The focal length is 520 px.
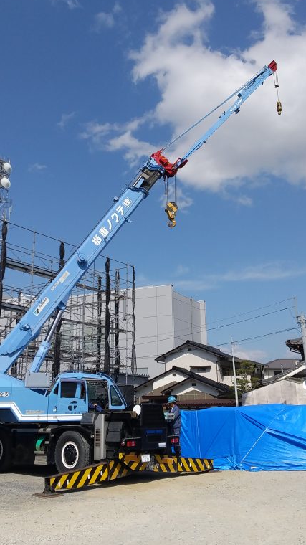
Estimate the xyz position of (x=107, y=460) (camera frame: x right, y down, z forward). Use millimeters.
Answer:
(-1115, 4549, 12604)

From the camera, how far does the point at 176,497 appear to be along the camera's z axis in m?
10.9

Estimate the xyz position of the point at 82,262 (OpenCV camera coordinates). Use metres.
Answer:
(-2.16, -0.31, 15.62)

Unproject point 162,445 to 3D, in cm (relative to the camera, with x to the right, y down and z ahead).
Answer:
(23, 441, 1332)

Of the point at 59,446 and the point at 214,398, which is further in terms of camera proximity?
the point at 214,398

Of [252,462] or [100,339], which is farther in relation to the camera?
[100,339]

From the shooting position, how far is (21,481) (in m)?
13.1

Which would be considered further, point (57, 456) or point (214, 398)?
point (214, 398)

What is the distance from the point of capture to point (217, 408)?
16114 millimetres

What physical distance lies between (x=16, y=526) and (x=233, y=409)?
28.1 feet

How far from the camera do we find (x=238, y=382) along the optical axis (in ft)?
116

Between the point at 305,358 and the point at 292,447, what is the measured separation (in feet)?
30.8

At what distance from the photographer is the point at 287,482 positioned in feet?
42.0

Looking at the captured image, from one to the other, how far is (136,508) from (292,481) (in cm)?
495

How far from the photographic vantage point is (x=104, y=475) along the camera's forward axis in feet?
39.1

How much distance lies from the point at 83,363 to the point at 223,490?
62.4ft

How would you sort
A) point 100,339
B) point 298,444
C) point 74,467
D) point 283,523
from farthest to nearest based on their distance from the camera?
1. point 100,339
2. point 298,444
3. point 74,467
4. point 283,523

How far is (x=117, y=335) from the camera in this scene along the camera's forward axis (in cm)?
3223

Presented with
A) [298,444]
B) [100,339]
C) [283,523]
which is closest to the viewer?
[283,523]

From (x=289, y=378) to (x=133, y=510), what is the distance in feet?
84.5

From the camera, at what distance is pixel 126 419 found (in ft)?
42.9

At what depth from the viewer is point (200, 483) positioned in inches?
498

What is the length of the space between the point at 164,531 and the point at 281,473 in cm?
720
